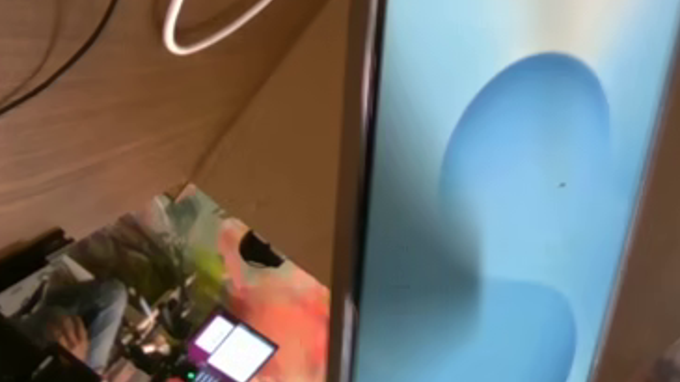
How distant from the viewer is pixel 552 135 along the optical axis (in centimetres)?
10.7

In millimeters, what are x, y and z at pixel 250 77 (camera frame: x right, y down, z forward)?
(-121, -156, 848)

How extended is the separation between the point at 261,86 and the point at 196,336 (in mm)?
1810

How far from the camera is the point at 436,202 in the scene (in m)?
0.100

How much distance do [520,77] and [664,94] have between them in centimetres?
3.7

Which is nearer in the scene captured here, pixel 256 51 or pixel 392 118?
pixel 392 118

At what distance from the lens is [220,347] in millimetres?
2568

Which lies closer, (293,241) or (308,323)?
(293,241)

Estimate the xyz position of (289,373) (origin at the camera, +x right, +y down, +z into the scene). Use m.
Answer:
(-0.224, 0.830, 2.752)

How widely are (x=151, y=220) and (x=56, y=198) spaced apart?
2.120 meters

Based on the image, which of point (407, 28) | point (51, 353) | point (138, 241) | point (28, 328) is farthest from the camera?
point (138, 241)

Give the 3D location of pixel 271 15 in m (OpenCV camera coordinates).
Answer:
(-0.078, -0.202, 0.712)

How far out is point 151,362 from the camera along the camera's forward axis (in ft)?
7.076

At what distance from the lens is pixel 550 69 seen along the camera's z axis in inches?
4.00

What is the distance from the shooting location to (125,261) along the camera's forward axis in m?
2.487

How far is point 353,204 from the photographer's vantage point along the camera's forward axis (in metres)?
0.095

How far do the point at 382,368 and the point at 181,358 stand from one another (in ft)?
8.474

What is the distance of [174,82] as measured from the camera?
607 millimetres

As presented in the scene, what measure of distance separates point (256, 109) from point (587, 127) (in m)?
0.877

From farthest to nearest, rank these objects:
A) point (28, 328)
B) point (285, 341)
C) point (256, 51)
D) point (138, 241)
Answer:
point (285, 341), point (138, 241), point (256, 51), point (28, 328)

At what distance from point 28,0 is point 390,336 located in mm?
304

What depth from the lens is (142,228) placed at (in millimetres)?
2598
